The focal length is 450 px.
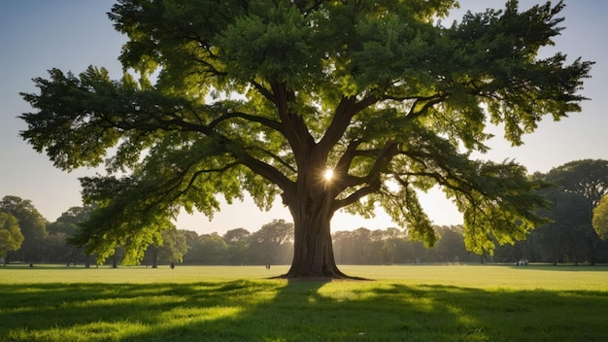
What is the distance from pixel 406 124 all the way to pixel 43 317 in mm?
12761

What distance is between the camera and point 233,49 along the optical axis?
14312 mm

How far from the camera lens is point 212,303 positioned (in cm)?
986

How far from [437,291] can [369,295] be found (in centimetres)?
267

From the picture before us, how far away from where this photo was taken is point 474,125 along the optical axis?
21422mm

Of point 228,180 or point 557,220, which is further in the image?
point 557,220

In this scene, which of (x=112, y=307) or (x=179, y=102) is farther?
(x=179, y=102)

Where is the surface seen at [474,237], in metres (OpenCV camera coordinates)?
(9.35, 3.65, 24.81)

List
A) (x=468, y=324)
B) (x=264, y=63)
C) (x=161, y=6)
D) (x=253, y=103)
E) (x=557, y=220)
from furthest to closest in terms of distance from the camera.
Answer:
(x=557, y=220), (x=253, y=103), (x=161, y=6), (x=264, y=63), (x=468, y=324)

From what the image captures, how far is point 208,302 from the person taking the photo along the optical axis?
10.0m

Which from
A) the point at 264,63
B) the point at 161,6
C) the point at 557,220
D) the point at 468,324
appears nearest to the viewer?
the point at 468,324

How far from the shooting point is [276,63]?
14031 mm

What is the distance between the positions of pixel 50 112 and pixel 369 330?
1622 centimetres

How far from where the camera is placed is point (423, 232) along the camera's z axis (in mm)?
27641

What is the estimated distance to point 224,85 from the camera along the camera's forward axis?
85.0ft

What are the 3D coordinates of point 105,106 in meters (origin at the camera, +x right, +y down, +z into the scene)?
(-7.69, -2.50, 17.52)

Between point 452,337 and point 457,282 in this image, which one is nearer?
point 452,337

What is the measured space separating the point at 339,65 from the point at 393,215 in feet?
46.6

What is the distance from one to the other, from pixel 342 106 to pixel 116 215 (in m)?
12.0

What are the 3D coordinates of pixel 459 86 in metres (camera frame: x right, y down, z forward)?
(5.10, -2.75, 14.81)

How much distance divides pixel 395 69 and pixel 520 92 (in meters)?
6.83

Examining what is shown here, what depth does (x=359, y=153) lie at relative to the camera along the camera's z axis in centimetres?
2361

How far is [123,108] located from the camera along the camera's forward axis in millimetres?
18125
